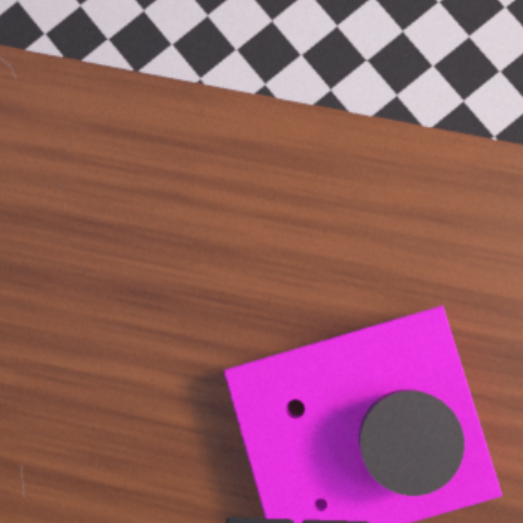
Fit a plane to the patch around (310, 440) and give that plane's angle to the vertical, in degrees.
90
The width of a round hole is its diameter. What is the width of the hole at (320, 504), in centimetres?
0.5
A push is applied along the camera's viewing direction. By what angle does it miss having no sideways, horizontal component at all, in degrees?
9
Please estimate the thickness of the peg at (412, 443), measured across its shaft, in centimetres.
3.4
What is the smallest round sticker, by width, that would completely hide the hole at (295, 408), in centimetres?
0.7
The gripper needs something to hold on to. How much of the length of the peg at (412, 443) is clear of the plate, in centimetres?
1.5
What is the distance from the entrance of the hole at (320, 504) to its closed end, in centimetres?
0.5
